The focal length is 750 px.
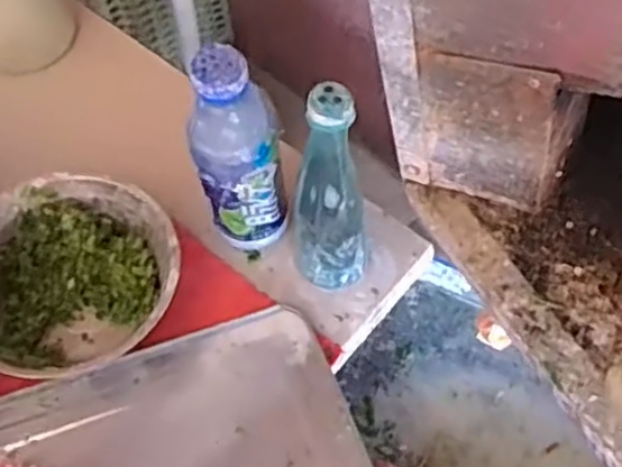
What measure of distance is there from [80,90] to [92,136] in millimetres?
56

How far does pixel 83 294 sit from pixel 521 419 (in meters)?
0.537

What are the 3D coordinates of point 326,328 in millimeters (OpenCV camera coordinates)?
(15, 89, 682)

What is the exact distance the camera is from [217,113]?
58.5cm

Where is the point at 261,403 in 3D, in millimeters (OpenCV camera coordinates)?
(-42, 149, 644)

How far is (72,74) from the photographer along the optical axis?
90.5 centimetres

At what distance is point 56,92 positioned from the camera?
0.907m

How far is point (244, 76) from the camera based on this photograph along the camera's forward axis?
56.6cm

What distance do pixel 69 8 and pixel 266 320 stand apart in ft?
1.388

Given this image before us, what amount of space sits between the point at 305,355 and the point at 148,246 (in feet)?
0.590

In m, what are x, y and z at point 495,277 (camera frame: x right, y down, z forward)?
(0.152, 0.037, 0.602)

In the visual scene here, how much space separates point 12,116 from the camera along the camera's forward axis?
0.892 m

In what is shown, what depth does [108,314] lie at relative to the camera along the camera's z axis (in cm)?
69.6

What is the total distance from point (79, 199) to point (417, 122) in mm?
326

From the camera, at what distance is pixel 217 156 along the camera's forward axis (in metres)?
0.603

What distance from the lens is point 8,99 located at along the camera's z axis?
2.898ft

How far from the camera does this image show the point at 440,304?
970mm
